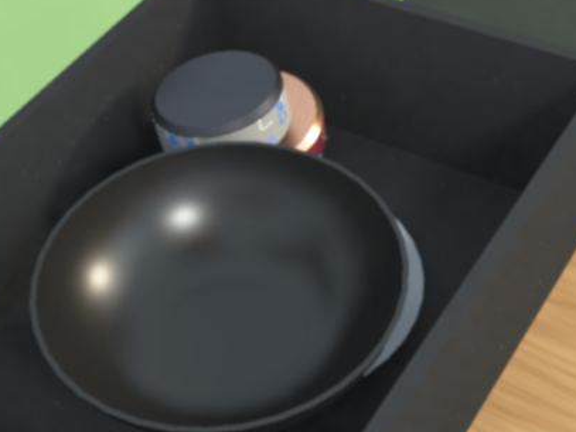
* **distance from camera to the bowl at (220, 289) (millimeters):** 688
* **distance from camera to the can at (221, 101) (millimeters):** 748
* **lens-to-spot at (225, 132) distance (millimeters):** 730
